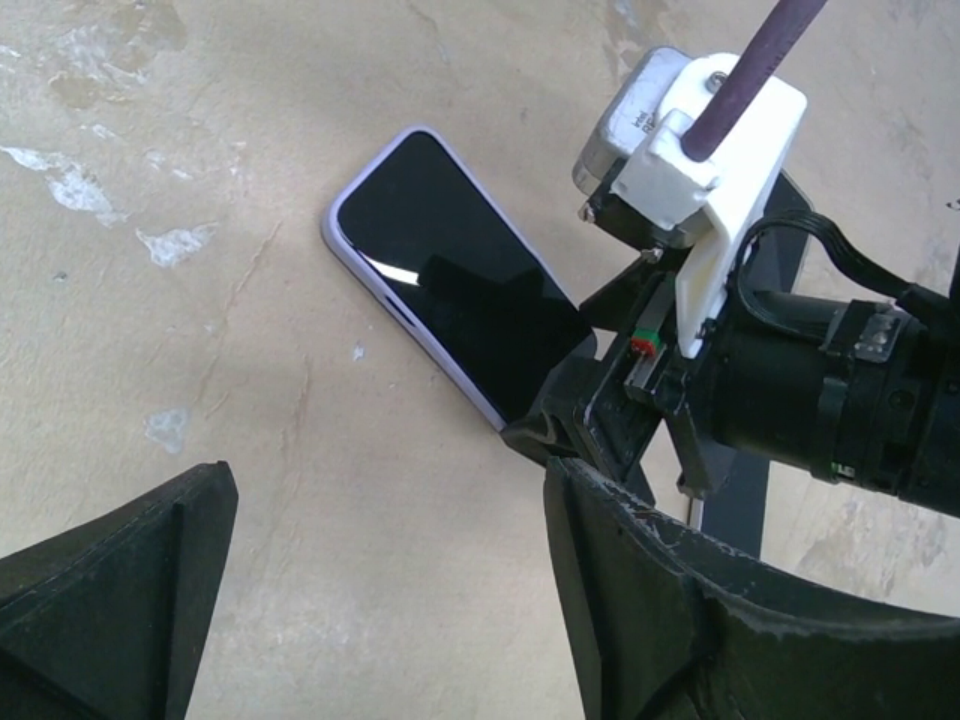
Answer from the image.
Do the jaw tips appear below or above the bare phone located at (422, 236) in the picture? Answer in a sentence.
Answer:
The jaw tips appear below the bare phone located at (422, 236) in the picture.
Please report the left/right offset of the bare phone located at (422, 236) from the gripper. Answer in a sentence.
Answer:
In the left-right direction, the bare phone is displaced from the claw by 0.7 centimeters to the right.
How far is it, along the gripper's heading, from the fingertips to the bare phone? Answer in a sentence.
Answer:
The approach depth from the fingertips to the bare phone is about 15.6 centimeters.
